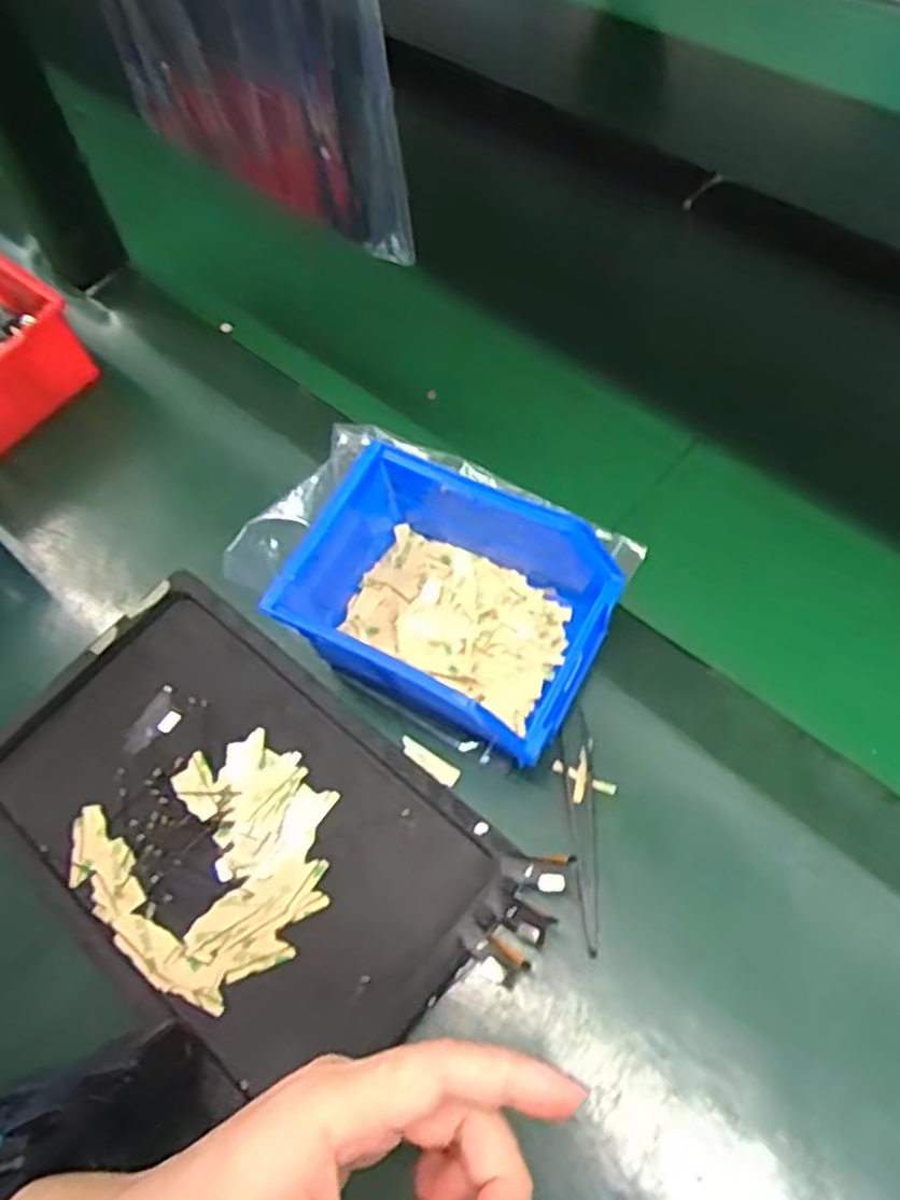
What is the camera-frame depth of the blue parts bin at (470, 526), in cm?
40.8
